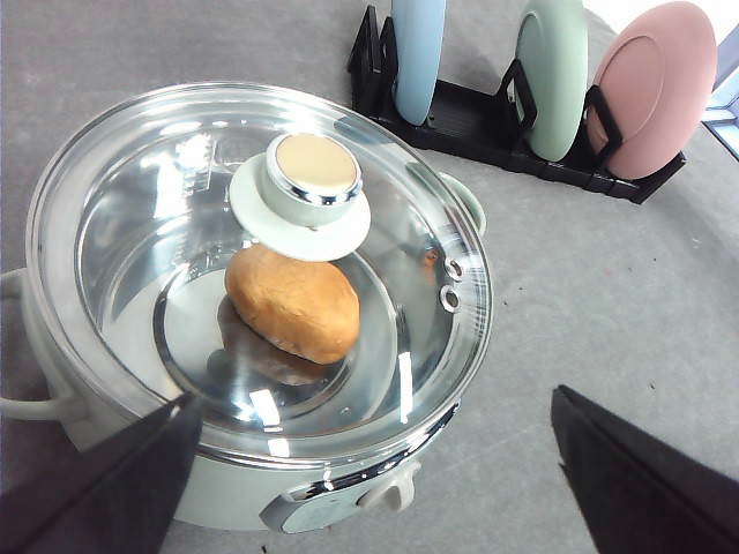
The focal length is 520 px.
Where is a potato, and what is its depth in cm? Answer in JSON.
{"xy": [295, 302], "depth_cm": 31.3}
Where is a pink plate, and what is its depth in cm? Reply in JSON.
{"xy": [657, 85], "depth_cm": 57.8}
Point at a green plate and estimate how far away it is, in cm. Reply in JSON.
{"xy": [552, 69], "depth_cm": 54.3}
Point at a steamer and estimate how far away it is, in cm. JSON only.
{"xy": [346, 509], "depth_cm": 29.1}
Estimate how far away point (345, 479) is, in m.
0.241
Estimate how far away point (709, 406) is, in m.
0.529
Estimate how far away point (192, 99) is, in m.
0.311
